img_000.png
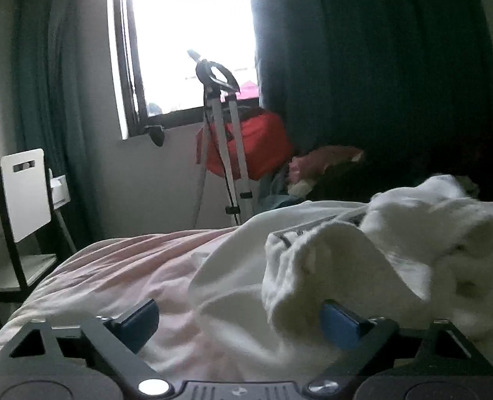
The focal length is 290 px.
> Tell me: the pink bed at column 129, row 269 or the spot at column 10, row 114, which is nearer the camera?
The pink bed at column 129, row 269
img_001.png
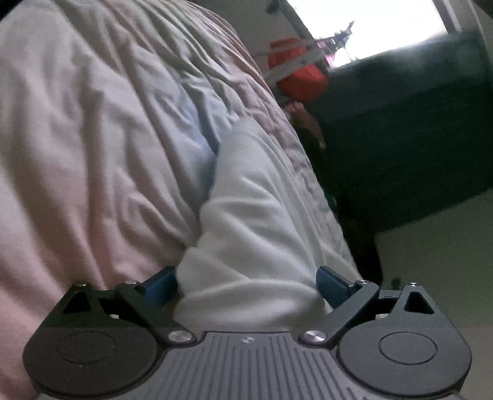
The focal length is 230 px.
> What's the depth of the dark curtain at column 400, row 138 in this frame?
1.39m
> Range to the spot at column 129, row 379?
0.04m
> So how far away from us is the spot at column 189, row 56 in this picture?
0.29m
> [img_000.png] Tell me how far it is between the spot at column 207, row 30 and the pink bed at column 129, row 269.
1.60m
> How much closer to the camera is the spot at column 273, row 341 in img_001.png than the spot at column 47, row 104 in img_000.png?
1.38m
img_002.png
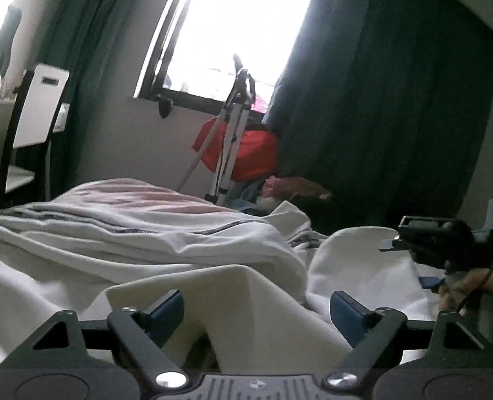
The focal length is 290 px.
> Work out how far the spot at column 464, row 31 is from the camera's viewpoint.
1.42m
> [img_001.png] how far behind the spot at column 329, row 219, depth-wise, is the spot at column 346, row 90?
0.51m
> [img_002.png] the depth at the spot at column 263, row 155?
1.43m
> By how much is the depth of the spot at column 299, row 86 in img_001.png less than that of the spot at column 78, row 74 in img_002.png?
0.35m
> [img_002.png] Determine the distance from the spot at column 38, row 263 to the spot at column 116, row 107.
1.67m
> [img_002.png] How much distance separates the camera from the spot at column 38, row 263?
0.27m
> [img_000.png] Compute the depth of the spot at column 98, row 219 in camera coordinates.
1.70m
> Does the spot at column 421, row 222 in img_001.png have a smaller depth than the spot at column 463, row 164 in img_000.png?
No
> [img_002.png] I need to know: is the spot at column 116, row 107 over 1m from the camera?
Yes
